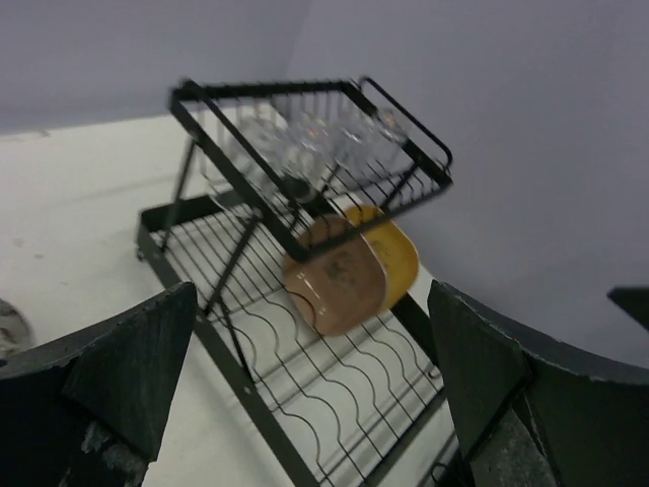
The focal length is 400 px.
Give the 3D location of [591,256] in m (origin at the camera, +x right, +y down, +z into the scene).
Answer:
(0.404, 0.015, 0.606)

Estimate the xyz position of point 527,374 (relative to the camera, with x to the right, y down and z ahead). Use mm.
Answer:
(40, 26, 79)

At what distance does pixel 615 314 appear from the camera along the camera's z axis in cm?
61.1

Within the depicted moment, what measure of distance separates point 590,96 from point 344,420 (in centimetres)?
55.1

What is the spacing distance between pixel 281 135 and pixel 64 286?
1.039 ft

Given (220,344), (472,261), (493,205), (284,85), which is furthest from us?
(472,261)

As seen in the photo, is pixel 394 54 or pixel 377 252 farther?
pixel 394 54

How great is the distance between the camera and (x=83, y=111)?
627 millimetres

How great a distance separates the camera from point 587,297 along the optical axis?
0.628 meters

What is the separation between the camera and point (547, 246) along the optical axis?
2.116ft

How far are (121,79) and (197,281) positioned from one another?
1.223 feet

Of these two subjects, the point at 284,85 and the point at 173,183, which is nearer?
the point at 284,85

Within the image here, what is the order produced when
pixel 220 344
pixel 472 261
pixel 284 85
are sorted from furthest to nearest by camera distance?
pixel 472 261
pixel 284 85
pixel 220 344

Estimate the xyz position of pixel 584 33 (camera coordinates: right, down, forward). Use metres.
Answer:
(0.344, -0.288, 0.530)

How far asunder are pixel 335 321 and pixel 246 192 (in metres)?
0.277

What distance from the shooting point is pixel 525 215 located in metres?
0.653

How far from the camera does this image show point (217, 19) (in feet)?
2.207

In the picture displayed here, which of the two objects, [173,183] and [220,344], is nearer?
[220,344]

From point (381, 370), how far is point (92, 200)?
1.519ft

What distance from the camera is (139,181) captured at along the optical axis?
0.591 m

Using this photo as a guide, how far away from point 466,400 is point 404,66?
27.95 inches

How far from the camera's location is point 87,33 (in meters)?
0.549

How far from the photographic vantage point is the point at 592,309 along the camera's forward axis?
63.0 centimetres
